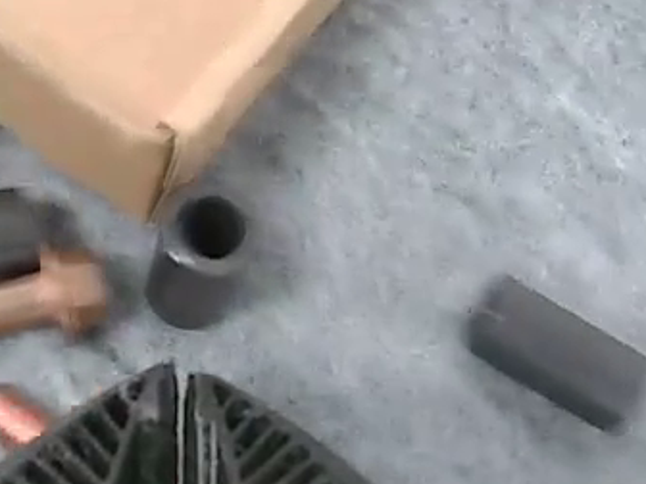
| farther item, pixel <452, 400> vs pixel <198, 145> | Pixel <452, 400> |
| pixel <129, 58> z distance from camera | 188 mm |
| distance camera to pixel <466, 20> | 220 mm |
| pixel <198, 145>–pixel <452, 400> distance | 74 mm |
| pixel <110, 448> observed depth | 111 mm |
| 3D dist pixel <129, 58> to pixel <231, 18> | 26 mm |
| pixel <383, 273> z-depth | 186 mm |
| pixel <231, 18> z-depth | 198 mm |
